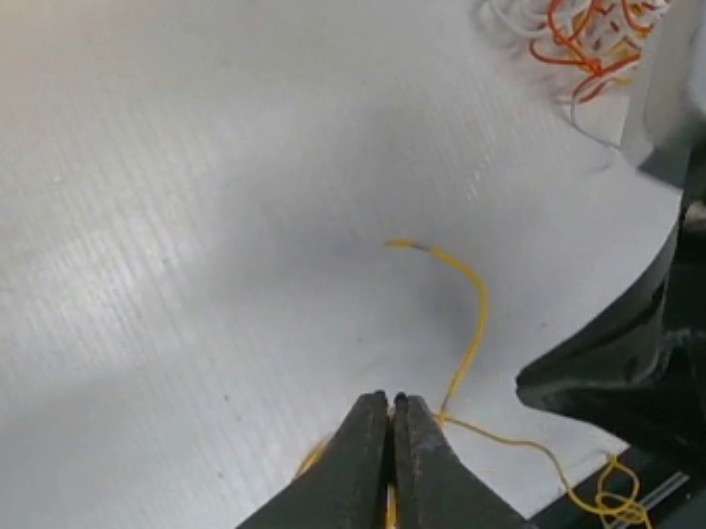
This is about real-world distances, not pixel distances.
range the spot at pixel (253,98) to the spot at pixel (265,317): 75 mm
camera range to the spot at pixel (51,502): 251 mm
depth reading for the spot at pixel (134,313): 265 mm
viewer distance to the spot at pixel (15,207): 252 mm
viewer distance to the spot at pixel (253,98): 286 mm
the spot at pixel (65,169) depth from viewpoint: 258 mm
